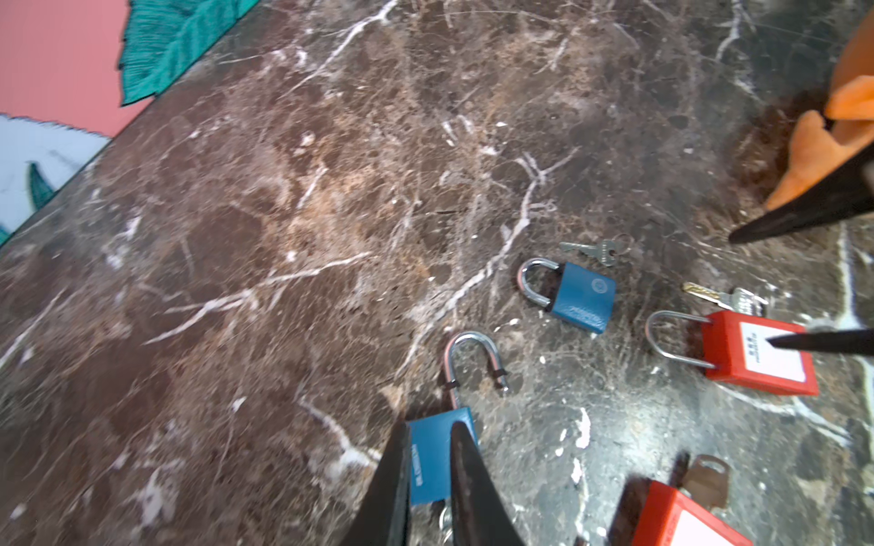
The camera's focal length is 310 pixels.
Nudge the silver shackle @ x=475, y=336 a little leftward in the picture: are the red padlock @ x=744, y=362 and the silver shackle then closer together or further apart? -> further apart
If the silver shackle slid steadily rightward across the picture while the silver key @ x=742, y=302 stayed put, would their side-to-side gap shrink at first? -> yes
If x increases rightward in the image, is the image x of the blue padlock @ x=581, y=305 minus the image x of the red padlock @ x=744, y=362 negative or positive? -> negative
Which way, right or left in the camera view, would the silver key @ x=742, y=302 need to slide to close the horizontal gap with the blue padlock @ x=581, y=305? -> left
